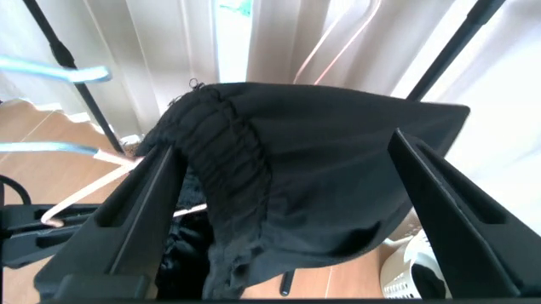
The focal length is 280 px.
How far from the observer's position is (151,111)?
1.093 m

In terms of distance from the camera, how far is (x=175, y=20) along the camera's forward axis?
68.1 cm

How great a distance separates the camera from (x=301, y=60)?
676mm

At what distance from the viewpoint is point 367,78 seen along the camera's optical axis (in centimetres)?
64.5

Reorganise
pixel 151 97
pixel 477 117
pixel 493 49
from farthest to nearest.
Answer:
1. pixel 151 97
2. pixel 477 117
3. pixel 493 49

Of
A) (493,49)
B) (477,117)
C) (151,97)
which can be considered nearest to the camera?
(493,49)

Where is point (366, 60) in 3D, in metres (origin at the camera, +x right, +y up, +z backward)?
(0.213, 0.205, -0.605)

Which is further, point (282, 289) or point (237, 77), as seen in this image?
point (282, 289)

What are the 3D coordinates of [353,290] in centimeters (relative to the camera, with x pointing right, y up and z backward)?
(36.2, -61.0, -118.9)

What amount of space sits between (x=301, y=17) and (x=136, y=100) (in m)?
0.771

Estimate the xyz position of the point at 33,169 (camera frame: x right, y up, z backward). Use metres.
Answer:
(-1.146, -0.087, -1.288)

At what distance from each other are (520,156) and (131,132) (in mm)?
1424

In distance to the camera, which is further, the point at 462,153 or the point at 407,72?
the point at 462,153

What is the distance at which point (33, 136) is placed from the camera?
1.377 metres

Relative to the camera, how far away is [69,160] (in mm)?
1343

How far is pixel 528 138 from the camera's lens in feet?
2.001

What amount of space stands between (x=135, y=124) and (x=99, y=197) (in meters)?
0.385

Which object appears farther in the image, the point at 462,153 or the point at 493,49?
the point at 462,153

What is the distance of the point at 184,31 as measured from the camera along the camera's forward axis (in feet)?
2.316

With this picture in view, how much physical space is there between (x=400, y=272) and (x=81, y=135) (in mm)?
1668

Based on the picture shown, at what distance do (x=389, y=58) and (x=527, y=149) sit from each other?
0.410 meters

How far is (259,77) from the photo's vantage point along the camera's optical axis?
710 millimetres

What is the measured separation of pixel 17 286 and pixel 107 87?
2.715ft
